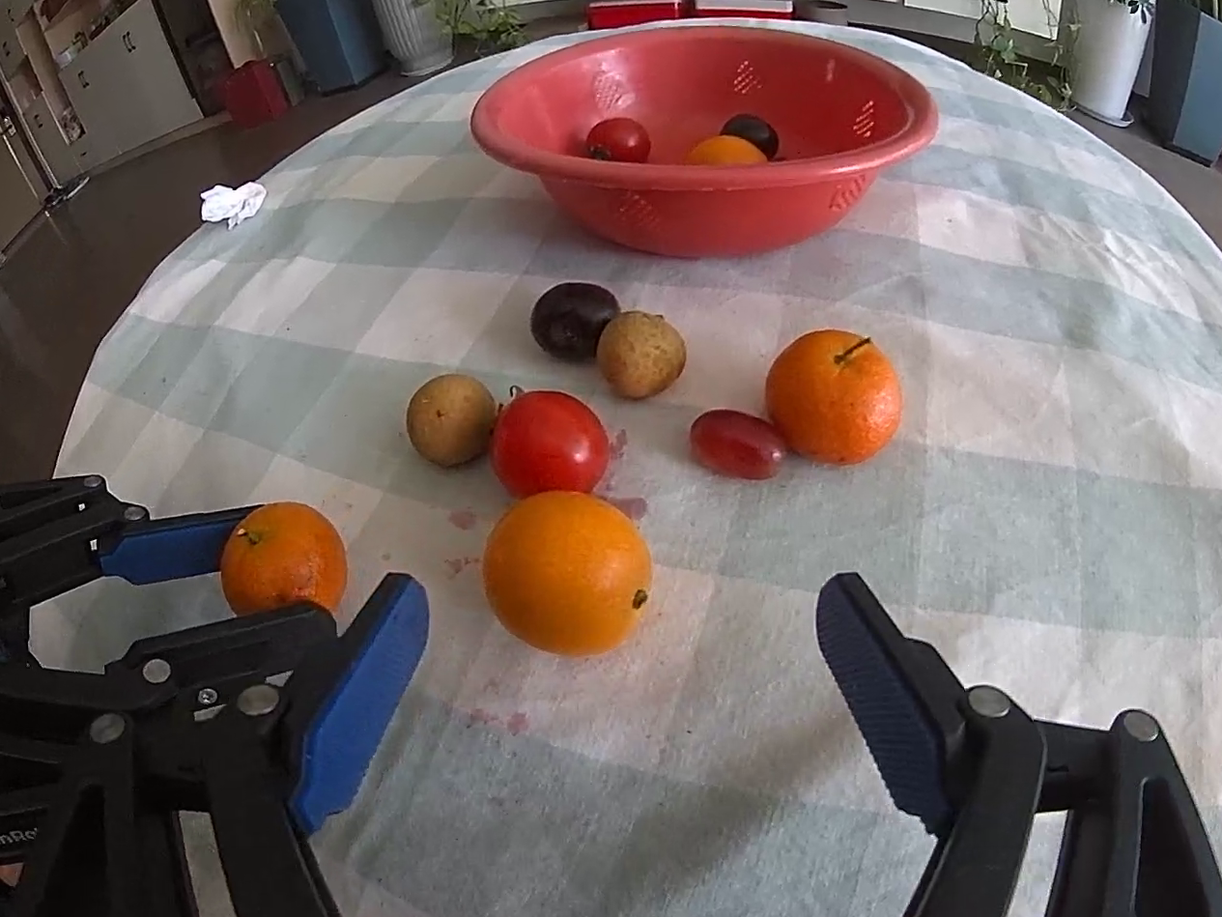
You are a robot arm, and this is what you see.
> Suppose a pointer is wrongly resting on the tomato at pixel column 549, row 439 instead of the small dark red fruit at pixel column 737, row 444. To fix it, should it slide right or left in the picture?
right
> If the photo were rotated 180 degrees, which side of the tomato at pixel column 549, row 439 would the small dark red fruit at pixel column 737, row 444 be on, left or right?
left
